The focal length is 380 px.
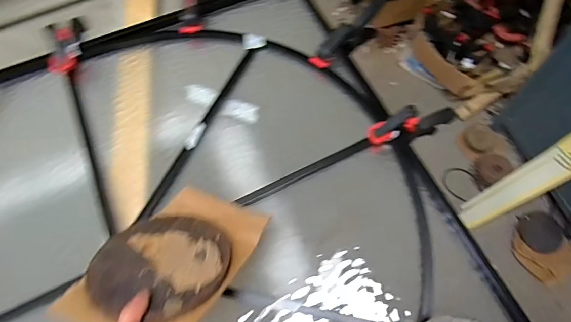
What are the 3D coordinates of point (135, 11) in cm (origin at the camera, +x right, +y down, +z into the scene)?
(-31.1, -31.9, 83.5)

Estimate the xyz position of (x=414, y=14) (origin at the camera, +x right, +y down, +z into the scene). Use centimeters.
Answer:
(57.0, -64.6, 155.5)

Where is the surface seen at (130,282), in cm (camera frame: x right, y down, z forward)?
(-17.0, 13.4, 47.3)

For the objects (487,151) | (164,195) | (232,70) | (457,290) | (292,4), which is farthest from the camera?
(487,151)

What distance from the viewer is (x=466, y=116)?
1485 mm

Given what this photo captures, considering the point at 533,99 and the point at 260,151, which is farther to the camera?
the point at 533,99

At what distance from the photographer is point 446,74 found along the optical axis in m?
1.48

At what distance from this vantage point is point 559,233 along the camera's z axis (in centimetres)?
126.6

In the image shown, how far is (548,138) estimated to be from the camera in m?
1.23

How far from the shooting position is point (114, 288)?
0.47 m

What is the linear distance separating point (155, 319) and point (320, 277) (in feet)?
0.73

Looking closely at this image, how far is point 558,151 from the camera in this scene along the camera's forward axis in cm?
99.3

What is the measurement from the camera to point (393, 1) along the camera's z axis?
1.58 metres

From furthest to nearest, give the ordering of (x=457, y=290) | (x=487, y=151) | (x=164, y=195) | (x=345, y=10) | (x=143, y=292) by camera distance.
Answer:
(x=345, y=10) → (x=487, y=151) → (x=164, y=195) → (x=457, y=290) → (x=143, y=292)

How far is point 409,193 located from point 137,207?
0.43 meters

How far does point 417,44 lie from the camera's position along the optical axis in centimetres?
156.2

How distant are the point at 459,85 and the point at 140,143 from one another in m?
1.27

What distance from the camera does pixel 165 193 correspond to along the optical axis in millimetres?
611

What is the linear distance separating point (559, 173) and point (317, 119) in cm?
81.0

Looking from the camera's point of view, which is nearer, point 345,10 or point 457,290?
point 457,290

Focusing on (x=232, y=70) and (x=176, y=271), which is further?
(x=232, y=70)

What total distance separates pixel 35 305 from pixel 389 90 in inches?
54.90

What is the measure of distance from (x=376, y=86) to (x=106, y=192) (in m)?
1.26
